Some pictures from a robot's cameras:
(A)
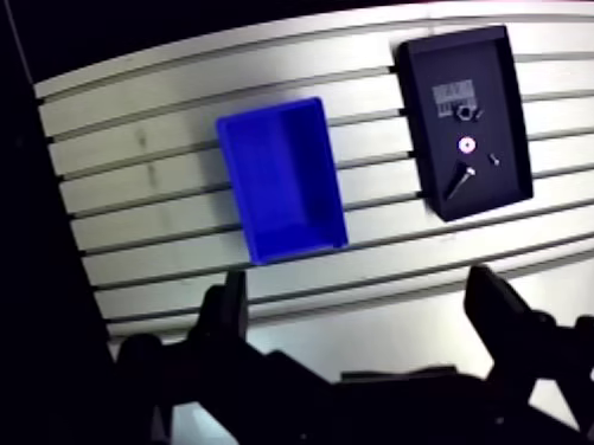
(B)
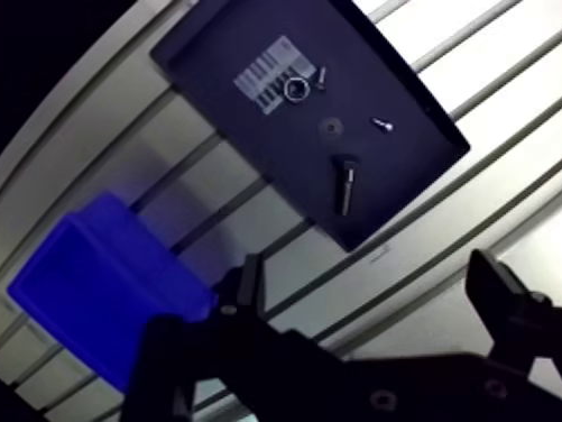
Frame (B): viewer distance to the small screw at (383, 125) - 310 mm
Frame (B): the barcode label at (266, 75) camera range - 303 mm
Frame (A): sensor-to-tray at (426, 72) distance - 476 mm
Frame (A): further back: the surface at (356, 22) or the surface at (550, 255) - The surface at (550, 255)
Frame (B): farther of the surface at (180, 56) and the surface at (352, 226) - The surface at (352, 226)
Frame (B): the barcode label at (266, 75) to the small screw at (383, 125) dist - 93 mm
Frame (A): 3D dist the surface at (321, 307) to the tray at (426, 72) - 310 mm
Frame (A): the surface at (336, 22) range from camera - 463 mm
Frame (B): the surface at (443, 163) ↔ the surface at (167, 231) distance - 233 mm
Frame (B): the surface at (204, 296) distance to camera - 359 mm
